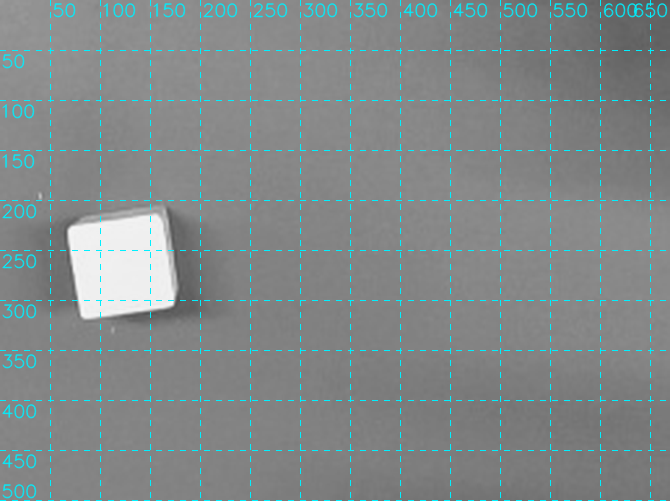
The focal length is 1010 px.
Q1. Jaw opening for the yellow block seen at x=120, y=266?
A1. It measures about 5.4 cm.

